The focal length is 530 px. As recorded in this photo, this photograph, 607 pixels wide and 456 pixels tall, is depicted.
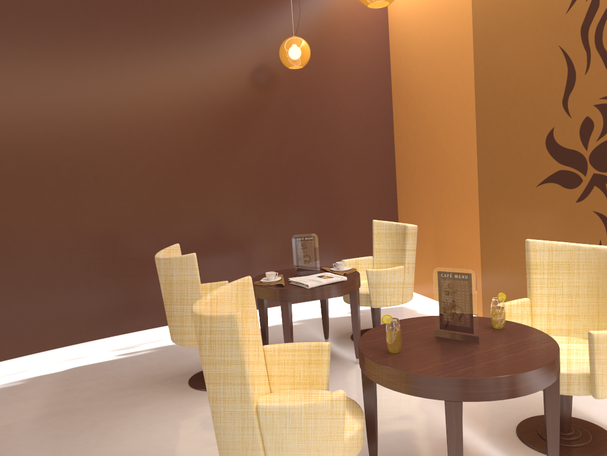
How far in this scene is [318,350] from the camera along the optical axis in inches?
98.6

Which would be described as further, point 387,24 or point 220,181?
point 387,24

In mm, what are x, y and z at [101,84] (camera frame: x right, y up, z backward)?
(-1836, 1307, -4781)

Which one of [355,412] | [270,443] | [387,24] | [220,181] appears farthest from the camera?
[387,24]

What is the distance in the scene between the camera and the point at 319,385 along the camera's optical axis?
2.51m

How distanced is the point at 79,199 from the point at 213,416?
129 inches

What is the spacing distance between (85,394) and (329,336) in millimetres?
2094

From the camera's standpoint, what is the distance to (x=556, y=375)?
6.98 ft

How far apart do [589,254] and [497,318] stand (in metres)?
0.84

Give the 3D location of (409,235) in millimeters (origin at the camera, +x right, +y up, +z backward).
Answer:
(873, -61, -4339)

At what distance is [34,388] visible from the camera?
4.04 metres

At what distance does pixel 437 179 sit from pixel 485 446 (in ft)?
9.72

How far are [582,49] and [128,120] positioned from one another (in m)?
3.76

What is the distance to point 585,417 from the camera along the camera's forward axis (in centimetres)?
300

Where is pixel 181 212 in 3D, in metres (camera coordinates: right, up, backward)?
(-1.21, 0.15, -5.19)

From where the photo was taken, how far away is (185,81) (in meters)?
5.14

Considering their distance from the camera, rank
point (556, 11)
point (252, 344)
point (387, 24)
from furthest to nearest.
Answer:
point (387, 24) → point (556, 11) → point (252, 344)

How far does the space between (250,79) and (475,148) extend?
2.35 meters

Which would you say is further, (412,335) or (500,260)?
(500,260)

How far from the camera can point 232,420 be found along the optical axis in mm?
1951

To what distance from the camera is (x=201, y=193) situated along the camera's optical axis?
17.3ft

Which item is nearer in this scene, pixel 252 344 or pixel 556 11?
pixel 252 344

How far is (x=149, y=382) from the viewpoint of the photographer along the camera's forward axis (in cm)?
400
